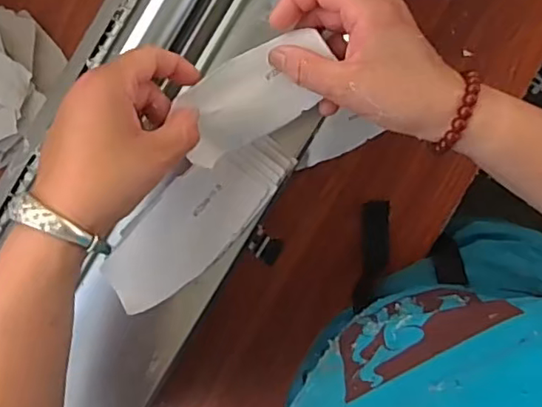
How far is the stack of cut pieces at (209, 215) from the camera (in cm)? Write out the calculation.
Edge pixels: (273, 138), (119, 300)
Real size ≈ 16.0 cm
Apparent size = √((273 − 119)² + (300 − 138)²) = 224 px
Focal length ≈ 580 px
Depth = focal length × real size / apparent size = 580 × 16.0 / 224 = 41.4 cm
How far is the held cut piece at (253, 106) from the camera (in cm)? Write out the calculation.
Edge pixels: (199, 131), (333, 54)
Real size ≈ 10.0 cm
Apparent size = √((333 − 199)² + (131 − 54)²) = 155 px
Depth = focal length × real size / apparent size = 580 × 10.0 / 155 = 37.4 cm
